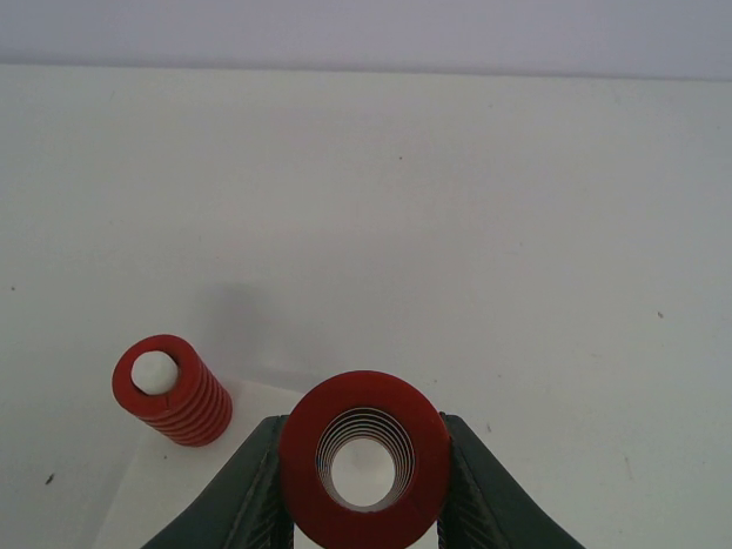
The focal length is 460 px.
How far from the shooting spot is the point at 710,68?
0.356m

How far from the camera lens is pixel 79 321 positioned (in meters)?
0.239

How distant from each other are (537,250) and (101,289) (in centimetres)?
24.7

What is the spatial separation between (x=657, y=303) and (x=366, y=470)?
183 mm

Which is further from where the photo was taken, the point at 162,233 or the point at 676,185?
the point at 676,185

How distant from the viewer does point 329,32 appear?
33.7cm

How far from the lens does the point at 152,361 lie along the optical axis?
154 millimetres

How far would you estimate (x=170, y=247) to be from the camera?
26.4cm

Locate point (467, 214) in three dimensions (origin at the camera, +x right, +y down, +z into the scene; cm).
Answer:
(6.2, -3.6, 28.2)

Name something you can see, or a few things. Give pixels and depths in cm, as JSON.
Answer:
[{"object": "smaller red spring", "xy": [170, 392], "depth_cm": 15.8}, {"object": "large red spring", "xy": [364, 394], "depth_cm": 8.8}, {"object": "white base plate", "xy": [153, 500], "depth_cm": 18.7}]

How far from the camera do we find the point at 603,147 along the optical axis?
31.6 centimetres

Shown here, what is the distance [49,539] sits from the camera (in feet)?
0.613

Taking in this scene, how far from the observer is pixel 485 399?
223 millimetres

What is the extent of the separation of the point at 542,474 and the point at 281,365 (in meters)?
0.132

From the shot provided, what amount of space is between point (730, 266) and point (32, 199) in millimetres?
421

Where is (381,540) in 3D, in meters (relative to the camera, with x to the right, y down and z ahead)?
(0.002, 0.041, 0.070)

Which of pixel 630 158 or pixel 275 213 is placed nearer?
pixel 275 213

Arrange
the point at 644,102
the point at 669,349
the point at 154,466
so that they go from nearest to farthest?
1. the point at 154,466
2. the point at 669,349
3. the point at 644,102
